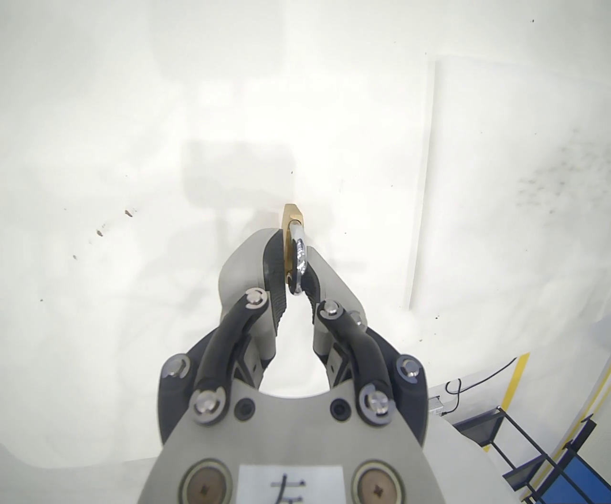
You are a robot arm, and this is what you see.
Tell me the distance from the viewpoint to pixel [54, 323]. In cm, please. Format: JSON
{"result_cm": 16.1}
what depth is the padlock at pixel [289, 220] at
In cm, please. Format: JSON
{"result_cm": 13.1}
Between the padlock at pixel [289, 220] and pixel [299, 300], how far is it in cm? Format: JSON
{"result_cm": 8.3}
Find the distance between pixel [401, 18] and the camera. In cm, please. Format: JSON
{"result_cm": 12.6}
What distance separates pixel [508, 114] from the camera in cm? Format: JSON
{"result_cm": 15.8}
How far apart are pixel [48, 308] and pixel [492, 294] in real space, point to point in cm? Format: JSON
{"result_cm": 39.2}
